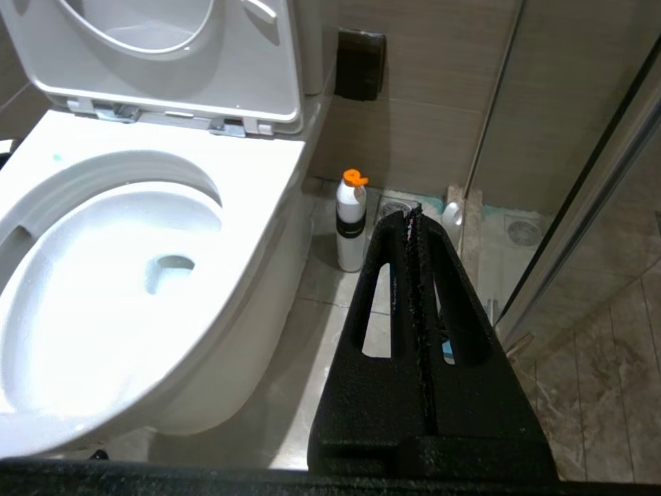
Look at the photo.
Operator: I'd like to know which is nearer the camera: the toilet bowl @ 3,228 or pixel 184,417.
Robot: toilet bowl @ 3,228
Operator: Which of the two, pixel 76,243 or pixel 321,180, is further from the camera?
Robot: pixel 321,180
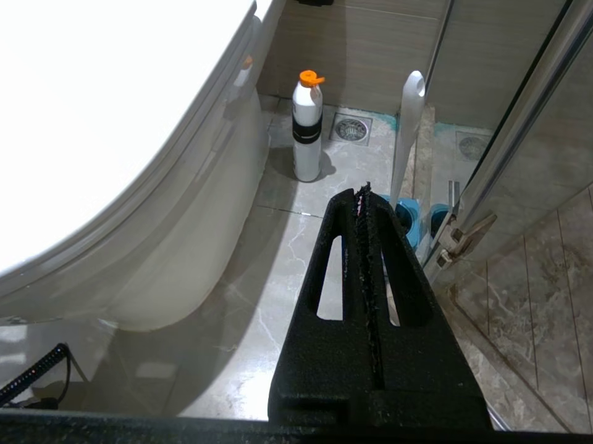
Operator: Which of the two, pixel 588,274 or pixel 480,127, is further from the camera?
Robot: pixel 588,274
